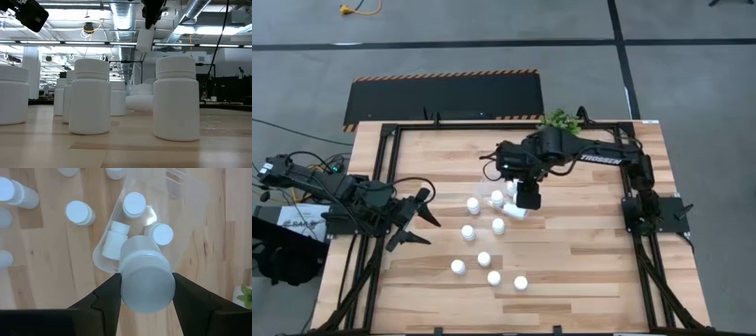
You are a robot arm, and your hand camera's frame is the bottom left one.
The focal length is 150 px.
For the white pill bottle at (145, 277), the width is 3.1 cm.
